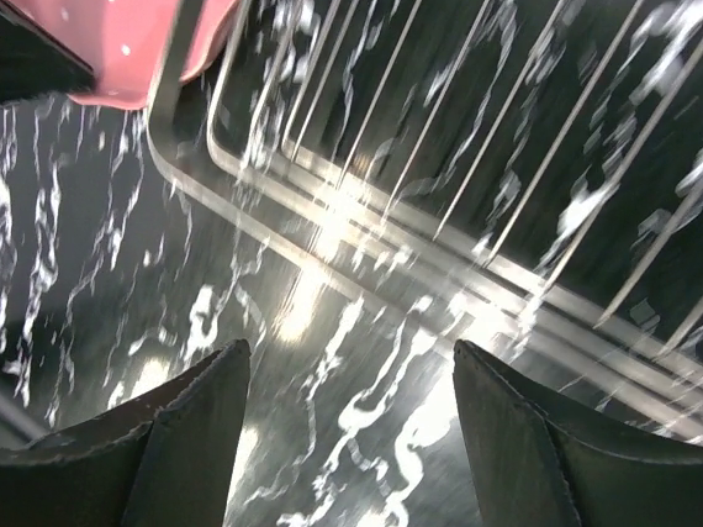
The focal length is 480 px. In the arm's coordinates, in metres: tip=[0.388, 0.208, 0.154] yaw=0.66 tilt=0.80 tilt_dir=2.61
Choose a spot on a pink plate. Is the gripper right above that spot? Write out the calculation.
Pink plate: pixel (116, 26)
Going straight down, the gripper lands at: (439, 287)
Error right in the picture: about -0.210 m
Error up in the picture: about 0.167 m
Picture right, in the arm's axes = (cos(yaw), sin(yaw)) = (cos(0.66), sin(0.66)) = (0.790, 0.613)
Picture up, in the arm's axes = (-sin(yaw), cos(yaw)) = (-0.613, 0.790)
Move = error right * picture right + error up * picture up = -0.210 * (0.790, 0.613) + 0.167 * (-0.613, 0.790) = (-0.268, 0.003) m
Goal = tip + move = (0.388, 0.208) + (-0.268, 0.003) = (0.120, 0.211) m
Length of the move = sqrt((-0.268)^2 + 0.003^2) = 0.268 m
Lined up (within 0.02 m)? 0.268 >= 0.02, so no
